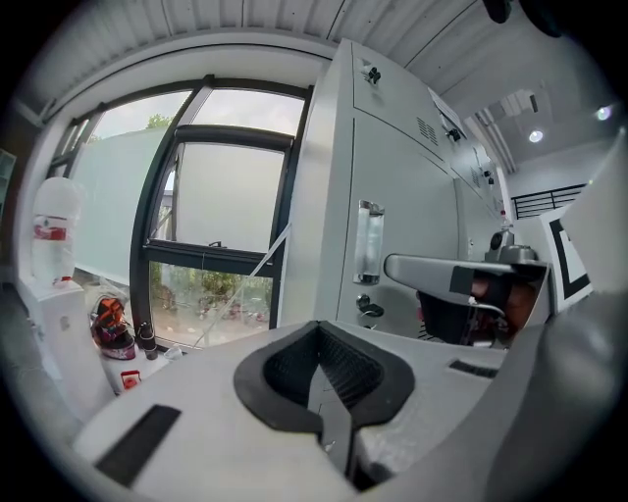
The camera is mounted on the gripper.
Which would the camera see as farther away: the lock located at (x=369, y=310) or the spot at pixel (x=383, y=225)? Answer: spot at pixel (x=383, y=225)
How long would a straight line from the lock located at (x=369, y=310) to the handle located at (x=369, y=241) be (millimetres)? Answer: 85
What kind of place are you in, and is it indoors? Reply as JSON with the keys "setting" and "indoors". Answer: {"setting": "a room with tall cabinets beside a large window", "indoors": true}
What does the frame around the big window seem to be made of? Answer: It seems to be made of dark painted metal.
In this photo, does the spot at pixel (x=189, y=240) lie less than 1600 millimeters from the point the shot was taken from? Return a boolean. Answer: True
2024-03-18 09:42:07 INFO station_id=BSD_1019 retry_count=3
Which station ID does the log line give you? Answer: BSD_1019
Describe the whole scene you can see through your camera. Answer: The fisheye view shows a room with a large dark-framed window on the left and tall pale grey cabinets in the middle. A water dispenser with a big clear bottle stands at the far left, with an orange and black item on a low surface near it. Pale grey equipment with a black rubbery piece fills the foreground, and there are lights in the ceiling on the right.
